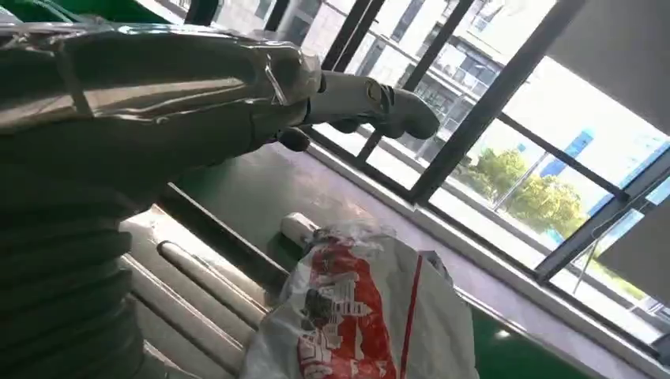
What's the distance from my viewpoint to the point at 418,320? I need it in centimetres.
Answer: I'd estimate 25.7 cm.
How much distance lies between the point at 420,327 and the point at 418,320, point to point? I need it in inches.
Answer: Around 0.2 in.
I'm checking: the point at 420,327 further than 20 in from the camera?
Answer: No
